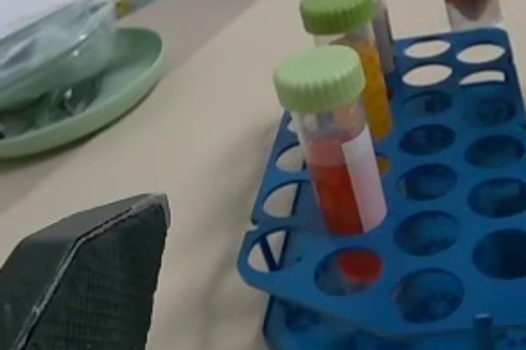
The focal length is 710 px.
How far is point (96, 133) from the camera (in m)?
0.544
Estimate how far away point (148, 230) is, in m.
0.092
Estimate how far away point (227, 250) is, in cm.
38.0
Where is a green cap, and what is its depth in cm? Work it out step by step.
Position in the image: (318, 81)
Opposite edges: (277, 94), (362, 66)
Span in pixels = sqrt((362 - 277)**2 + (94 - 66)**2) = 89 px
Real span ~ 3.4 cm
Depth = focal length * real span / span in pixels = 710 * 3.4 / 89 = 27.1 cm
